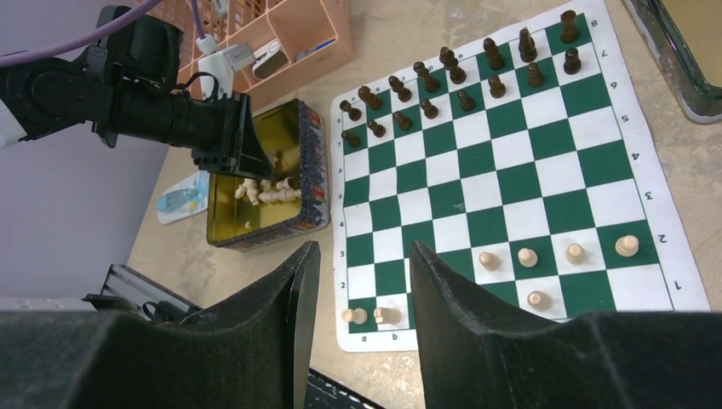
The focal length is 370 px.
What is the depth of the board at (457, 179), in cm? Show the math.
Physical size ≈ 33.1 cm
Endpoints: (334, 196), (655, 153)
Size in the image = √((655 - 334)² + (196 - 153)²) = 324 px
Depth = focal length × physical size / size in the image = 370 × 33.1 / 324 = 37.8 cm
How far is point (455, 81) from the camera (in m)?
0.425
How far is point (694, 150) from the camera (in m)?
0.299
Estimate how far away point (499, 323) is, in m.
0.068
